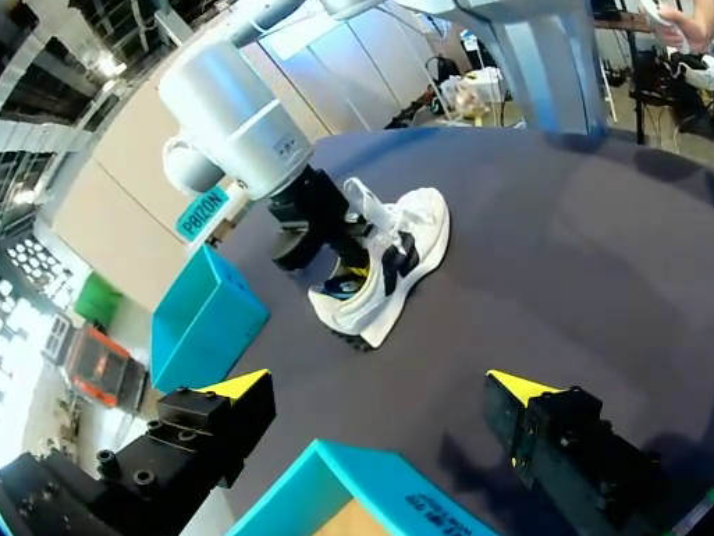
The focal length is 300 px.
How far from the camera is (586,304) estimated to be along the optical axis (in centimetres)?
27.4

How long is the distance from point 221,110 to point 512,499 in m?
0.489

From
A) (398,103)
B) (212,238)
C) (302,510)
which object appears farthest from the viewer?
(398,103)

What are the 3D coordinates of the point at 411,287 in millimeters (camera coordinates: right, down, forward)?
(84, 30, 452)

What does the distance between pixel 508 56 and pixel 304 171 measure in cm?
79.3

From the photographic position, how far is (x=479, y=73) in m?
2.048

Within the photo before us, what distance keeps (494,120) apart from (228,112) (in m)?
2.308

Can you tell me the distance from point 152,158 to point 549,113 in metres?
2.585

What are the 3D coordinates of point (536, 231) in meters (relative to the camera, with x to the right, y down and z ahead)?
(0.263, -0.053, 0.374)

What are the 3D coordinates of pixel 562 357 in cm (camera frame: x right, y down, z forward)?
(23.0, 10.2, 26.1)

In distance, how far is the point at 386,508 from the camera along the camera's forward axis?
162 millimetres

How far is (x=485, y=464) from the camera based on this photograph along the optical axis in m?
0.243

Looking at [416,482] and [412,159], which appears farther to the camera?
[412,159]

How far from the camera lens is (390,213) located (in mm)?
421

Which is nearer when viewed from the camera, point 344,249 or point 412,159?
point 344,249

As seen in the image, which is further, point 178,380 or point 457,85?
point 457,85

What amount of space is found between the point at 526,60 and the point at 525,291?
0.690 meters

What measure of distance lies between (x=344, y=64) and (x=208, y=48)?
2.527 meters

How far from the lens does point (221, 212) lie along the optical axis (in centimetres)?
180.6

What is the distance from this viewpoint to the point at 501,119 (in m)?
1.881

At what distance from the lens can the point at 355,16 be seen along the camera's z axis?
456 mm

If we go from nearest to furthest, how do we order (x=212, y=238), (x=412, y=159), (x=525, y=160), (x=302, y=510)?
(x=302, y=510) < (x=525, y=160) < (x=412, y=159) < (x=212, y=238)

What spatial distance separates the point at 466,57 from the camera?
2180 millimetres
